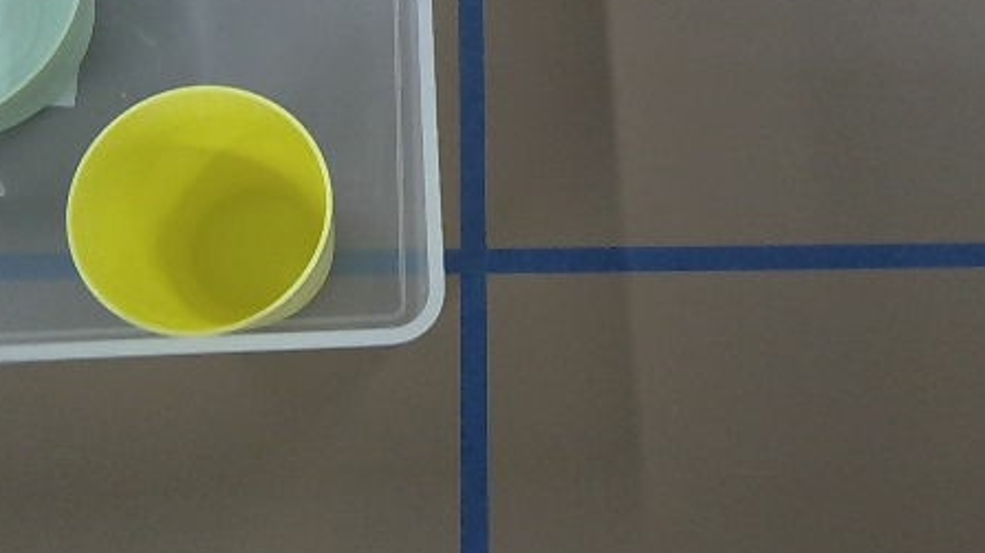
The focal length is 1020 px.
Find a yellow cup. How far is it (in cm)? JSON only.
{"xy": [203, 192], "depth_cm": 39.2}
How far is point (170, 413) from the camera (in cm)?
40.5
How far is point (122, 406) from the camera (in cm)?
40.7
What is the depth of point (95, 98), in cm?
43.2
